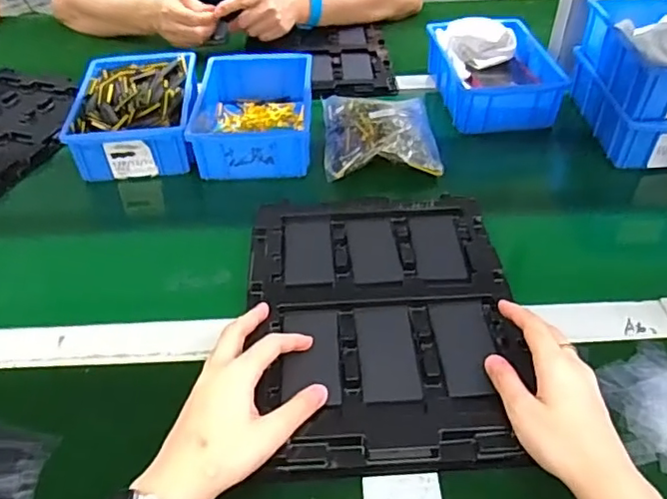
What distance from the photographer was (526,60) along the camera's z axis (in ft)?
2.62

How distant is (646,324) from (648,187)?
0.24m

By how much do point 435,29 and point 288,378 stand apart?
57.4 cm

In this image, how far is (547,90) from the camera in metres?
0.70

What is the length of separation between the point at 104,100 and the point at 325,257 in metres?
0.37

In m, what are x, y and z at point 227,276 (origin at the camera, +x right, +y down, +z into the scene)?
(-0.101, 0.026, 0.552)

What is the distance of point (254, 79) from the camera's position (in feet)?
2.54

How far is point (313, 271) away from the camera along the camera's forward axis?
514 millimetres

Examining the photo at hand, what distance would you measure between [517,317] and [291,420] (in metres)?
0.18

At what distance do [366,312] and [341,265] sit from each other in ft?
0.19

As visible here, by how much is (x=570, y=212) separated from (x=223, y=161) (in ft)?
1.51

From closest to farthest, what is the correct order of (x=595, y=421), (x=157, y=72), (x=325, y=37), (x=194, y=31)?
(x=595, y=421)
(x=157, y=72)
(x=194, y=31)
(x=325, y=37)

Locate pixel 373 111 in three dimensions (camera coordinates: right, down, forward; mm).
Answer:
(49, -167, 700)

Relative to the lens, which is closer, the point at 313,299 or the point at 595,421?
the point at 595,421

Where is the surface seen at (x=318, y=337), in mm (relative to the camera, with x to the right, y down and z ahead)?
(-12, 70, 459)

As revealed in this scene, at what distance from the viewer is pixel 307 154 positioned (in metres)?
0.65

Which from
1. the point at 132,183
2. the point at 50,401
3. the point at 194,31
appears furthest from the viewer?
the point at 194,31

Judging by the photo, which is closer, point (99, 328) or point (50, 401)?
point (50, 401)

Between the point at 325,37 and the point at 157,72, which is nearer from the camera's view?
the point at 157,72

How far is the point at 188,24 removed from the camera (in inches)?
32.62

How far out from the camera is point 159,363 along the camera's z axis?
0.48 meters

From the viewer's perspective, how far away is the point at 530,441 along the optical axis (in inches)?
14.45

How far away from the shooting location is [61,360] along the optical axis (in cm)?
47.7
